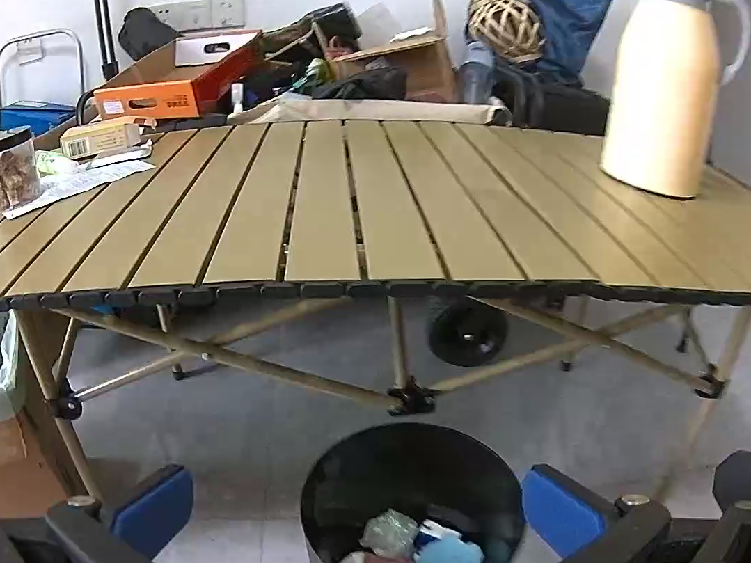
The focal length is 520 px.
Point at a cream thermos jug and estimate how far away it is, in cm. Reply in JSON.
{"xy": [669, 78], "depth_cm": 48.5}
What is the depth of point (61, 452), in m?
0.659
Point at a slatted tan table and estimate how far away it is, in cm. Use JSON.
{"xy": [362, 211], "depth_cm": 47.4}
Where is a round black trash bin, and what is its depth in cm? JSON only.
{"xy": [411, 454], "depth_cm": 58.9}
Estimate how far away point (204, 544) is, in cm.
73.1
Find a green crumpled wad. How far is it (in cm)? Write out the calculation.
Location: (390, 532)
Edge pixels: (364, 526), (414, 542)
Size in pixels = √((414 − 364)² + (542 − 526)²) = 52 px
True size ≈ 6.6 cm
Distance = focal length × true size / size in pixels = 520 × 6.6 / 52 = 66.0 cm
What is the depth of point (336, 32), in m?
1.058
